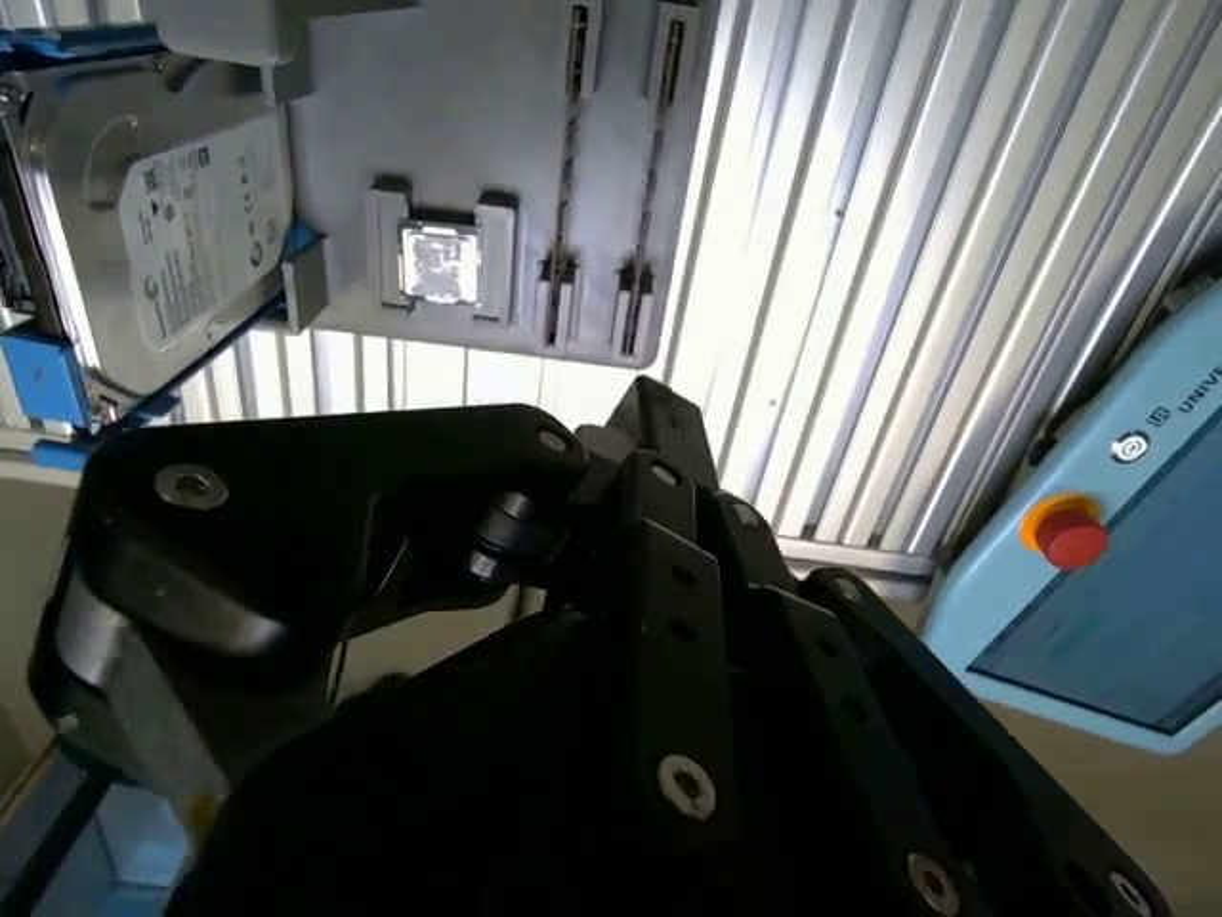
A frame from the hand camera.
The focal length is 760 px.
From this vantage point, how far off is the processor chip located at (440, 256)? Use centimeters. 33.2 centimeters.
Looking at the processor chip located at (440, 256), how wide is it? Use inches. roughly 1.3 inches
